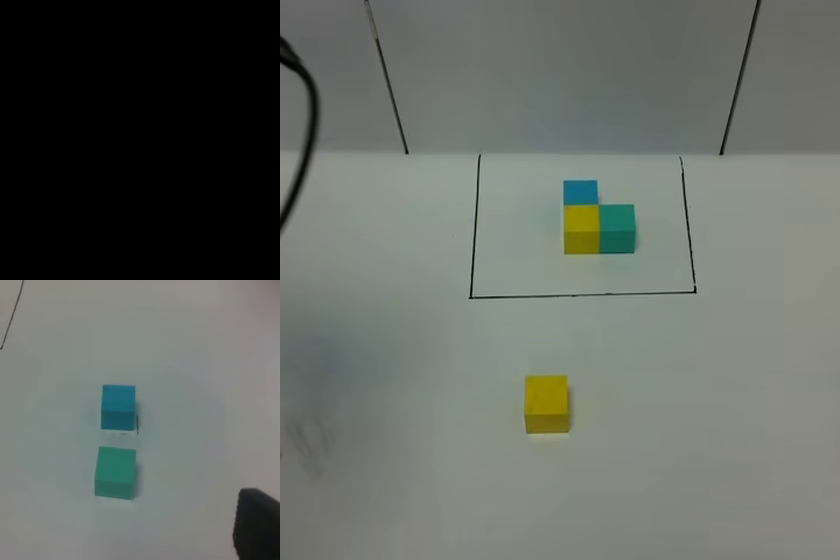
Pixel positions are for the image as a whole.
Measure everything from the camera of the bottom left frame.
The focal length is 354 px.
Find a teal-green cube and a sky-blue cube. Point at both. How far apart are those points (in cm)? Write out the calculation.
Teal-green cube: pixel (115, 471), depth ≈ 36.7 cm
Sky-blue cube: pixel (118, 405), depth ≈ 41.6 cm
Difference in the image plane ≈ 7.0 cm
Depth difference = 41.6 - 36.7 = 4.9 cm
Total distance = √(difference in the image plane² + depth difference²) = √(7.0² + 4.9²) = 8.5 cm
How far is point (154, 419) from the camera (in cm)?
45.2
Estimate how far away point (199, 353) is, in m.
0.526
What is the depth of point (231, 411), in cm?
45.9
